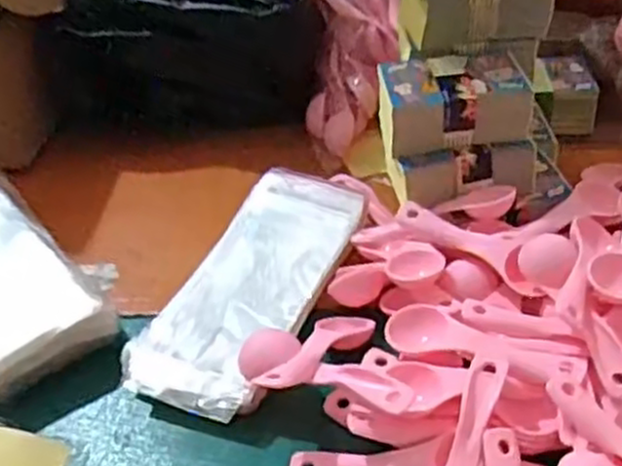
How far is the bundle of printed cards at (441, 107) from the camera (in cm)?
50.4
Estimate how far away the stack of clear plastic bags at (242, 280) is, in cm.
48.9
